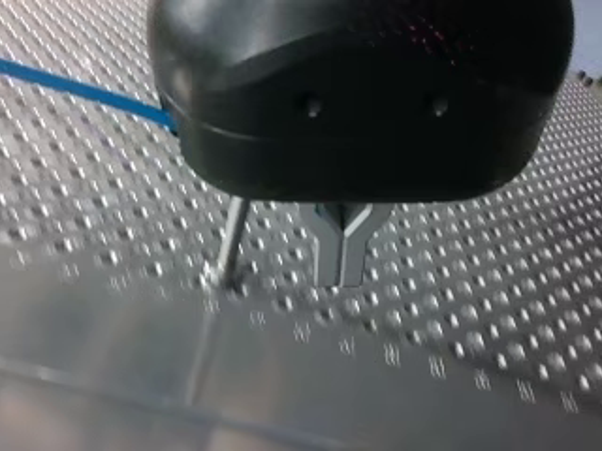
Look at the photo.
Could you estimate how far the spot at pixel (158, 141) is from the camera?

about 0.343 metres

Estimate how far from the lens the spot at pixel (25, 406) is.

about 0.181 metres

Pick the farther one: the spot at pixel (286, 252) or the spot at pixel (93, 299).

the spot at pixel (286, 252)

